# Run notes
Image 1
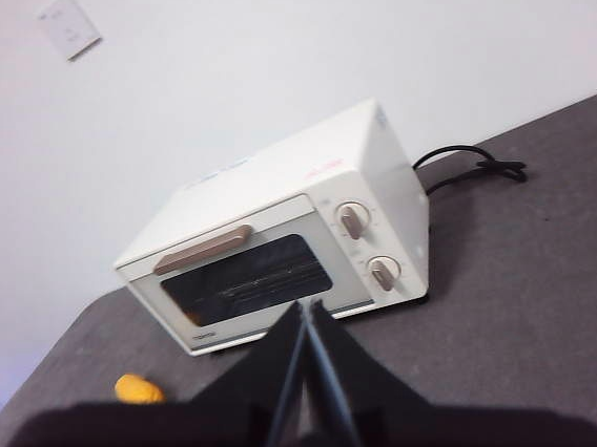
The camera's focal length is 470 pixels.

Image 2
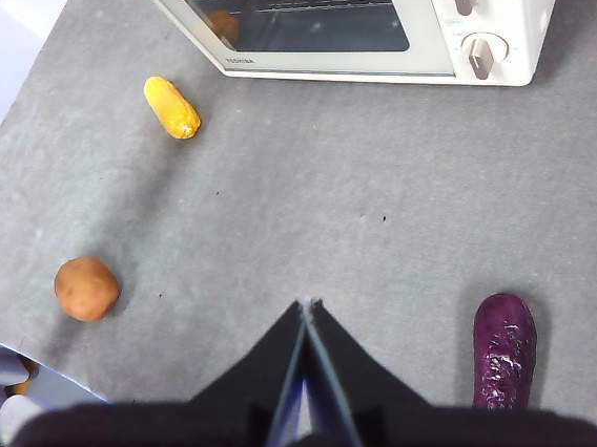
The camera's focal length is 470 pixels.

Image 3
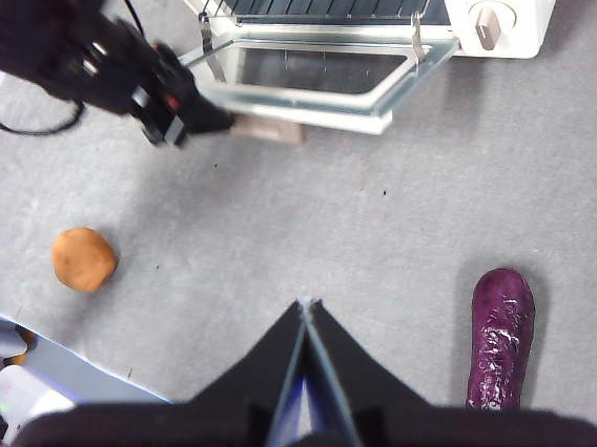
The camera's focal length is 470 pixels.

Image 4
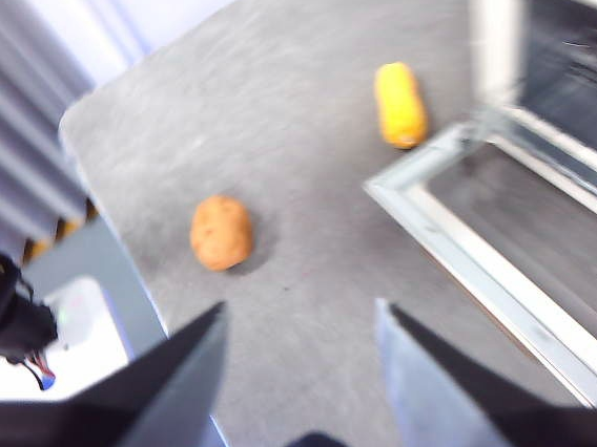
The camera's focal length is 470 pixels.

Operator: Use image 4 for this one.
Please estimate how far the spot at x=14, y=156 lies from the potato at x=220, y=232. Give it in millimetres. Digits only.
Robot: 1407
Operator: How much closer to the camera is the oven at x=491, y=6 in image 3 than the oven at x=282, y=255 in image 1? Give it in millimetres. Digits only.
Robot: 194
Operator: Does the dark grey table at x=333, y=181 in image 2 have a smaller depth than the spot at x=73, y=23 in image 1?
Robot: yep
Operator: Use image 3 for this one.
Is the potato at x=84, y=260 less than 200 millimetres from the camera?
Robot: nope
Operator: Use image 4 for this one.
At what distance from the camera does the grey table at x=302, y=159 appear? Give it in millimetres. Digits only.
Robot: 578
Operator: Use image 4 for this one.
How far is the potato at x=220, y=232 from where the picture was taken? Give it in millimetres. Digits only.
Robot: 483
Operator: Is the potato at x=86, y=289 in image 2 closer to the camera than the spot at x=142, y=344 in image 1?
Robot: yep
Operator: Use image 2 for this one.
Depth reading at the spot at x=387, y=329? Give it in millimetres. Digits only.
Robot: 422
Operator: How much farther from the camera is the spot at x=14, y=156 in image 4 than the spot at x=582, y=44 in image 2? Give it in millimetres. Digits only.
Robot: 1144
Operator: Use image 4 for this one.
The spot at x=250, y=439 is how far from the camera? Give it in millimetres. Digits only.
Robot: 413
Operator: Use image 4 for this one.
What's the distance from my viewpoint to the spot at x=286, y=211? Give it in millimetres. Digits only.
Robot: 541
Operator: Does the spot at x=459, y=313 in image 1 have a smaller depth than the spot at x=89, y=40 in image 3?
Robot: nope
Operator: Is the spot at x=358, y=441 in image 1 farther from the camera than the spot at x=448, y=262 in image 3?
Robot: nope
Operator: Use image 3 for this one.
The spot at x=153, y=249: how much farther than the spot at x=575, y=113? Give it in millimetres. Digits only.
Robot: 165
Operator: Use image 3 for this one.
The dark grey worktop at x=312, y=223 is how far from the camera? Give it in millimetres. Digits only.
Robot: 483
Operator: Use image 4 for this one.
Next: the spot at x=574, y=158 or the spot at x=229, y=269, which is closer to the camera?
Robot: spot at x=574, y=158
